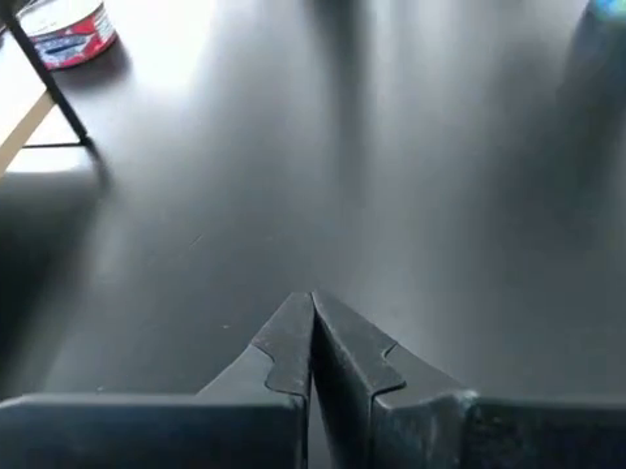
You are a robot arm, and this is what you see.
What's the depth of the surface at [232, 59] in this frame?
=> 0.332 m
Along the viewing direction, how far away is the surface at [0, 213]?
=> 0.248 m
Along the viewing direction, how far away is the surface at [80, 321]?
=> 0.192 m
Compute the depth of the surface at [189, 125] in camera coordinates.
=> 0.281 m
